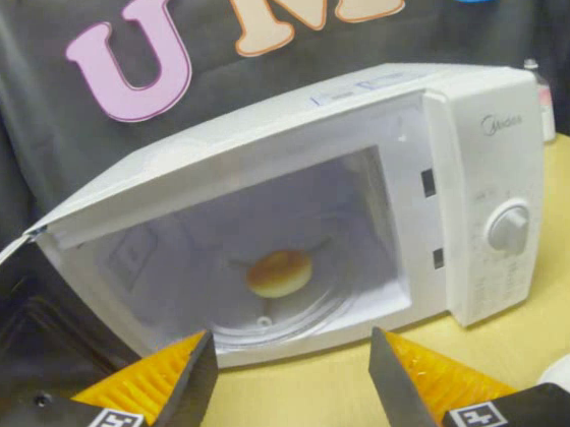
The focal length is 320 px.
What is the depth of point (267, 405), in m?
0.250
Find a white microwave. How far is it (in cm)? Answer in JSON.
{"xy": [326, 218], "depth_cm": 47.2}
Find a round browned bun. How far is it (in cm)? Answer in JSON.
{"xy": [281, 271], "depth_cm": 38.6}
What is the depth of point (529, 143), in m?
0.168
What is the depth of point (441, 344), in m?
0.254
